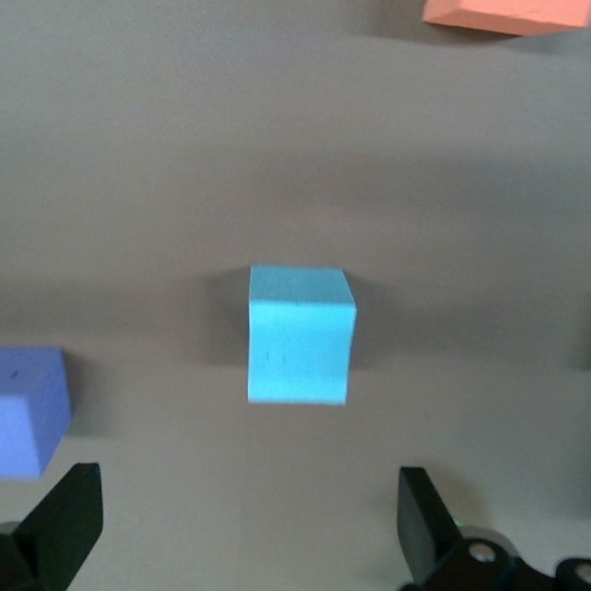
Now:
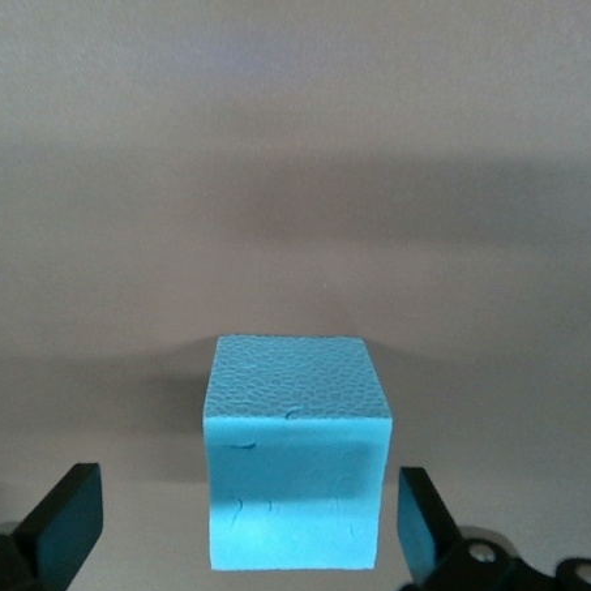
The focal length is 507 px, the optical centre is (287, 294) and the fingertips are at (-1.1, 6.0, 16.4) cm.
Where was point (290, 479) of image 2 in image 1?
[297, 341]
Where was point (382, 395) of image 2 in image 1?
[353, 300]
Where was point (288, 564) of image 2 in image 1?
[294, 396]
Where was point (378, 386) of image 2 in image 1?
[351, 295]
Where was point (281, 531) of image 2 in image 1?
[291, 375]
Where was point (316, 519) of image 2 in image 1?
[311, 369]
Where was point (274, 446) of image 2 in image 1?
[289, 320]
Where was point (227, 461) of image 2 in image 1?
[262, 328]
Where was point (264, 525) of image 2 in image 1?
[281, 371]
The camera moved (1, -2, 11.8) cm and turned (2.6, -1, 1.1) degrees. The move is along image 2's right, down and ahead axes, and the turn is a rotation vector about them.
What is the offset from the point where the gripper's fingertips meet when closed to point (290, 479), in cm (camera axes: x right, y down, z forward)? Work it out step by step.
Match in image 1: (297, 341)
Lens distortion: small
With the camera's turn undone = (297, 341) rotated by (-2.6, 1, -1.1) degrees = (307, 364)
Shift in y = 364 - 479 = -115 px
Pixels from centre = 364 - 294 = 70 px
Depth = (focal length × move down - pixels from centre × move ahead) / shift = (507 × (-2) - 70 × 11.8) / (-115) = (-1014 - 826) / (-115) = -1840 / (-115) = 16.0 cm
Right of the camera = (x - centre x) × depth / focal length = (290 - 287) × 16.0 / 507 = 0.1 cm
Down from the camera = (y - centre y) × depth / focal length = (479 - 294) × 16.0 / 507 = 5.8 cm
From the fingertips = (right, down, depth) - fingertips = (0.1, 5.8, 16.0) - (-1.1, 6.0, 16.4) = (1.2, -0.2, -0.4) cm
Between the fingers? yes
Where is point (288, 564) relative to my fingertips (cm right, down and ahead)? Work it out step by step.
Match in image 1: (294, 396)
Lens distortion: small
With the camera's turn undone = (294, 396) rotated by (-2.6, 1, -1.1) degrees = (305, 420)
Shift in y = 420 - 564 = -144 px
Pixels from centre = 420 - 294 = 126 px
Depth = (focal length × move down - pixels from centre × move ahead) / shift = (507 × (-2) - 126 × 11.8) / (-144) = (-1014 - 1486.8) / (-144) = -2500.8 / (-144) = 17.4 cm
Right of the camera = (x - centre x) × depth / focal length = (288 - 287) × 17.4 / 507 = 0.0 cm
Down from the camera = (y - centre y) × depth / focal length = (564 - 294) × 17.4 / 507 = 9.3 cm
From the fingertips = (right, down, depth) - fingertips = (0.0, 9.3, 17.4) - (-1.1, 6.0, 16.4) = (1.1, 3.3, 1.0) cm
Between the fingers? no
